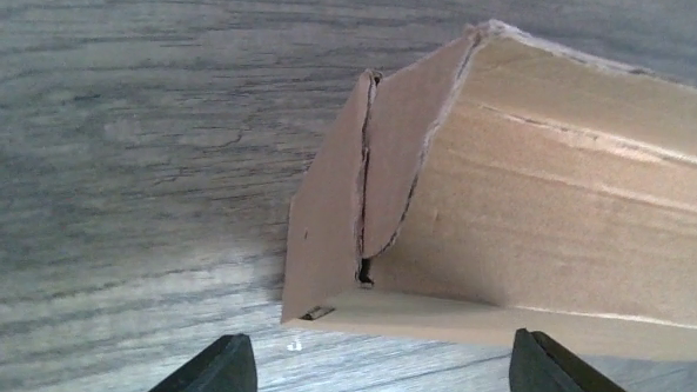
how much distance between gripper fingers and the paper box located at 500,187
Answer: Around 4.3 cm
